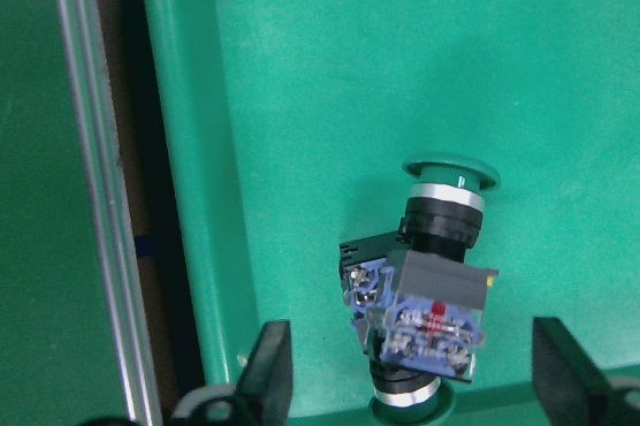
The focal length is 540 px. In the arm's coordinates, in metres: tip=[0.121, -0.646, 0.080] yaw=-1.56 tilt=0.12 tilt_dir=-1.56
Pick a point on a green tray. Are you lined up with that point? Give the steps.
Green tray: at (541, 31)
Going straight down, the gripper lands at: (392, 301)
Offset right in the picture ≈ 0.075 m
Offset up in the picture ≈ 0.098 m
Picture right, in the arm's axes = (cos(yaw), sin(yaw)) = (cos(-1.56), sin(-1.56)) = (0.011, -1.000)
Picture up, in the arm's axes = (-sin(yaw), cos(yaw)) = (1.000, 0.011)
Move = offset right × picture right + offset up × picture up = 0.075 × (0.011, -1.000) + 0.098 × (1.000, 0.011) = (0.099, -0.074) m
Goal = tip + move = (0.121, -0.646) + (0.099, -0.074) = (0.220, -0.720) m
Distance to move = √(0.099² + (-0.074)²) = 0.124 m
Lined up (within 0.02 m)? 0.124 ≥ 0.02, so no
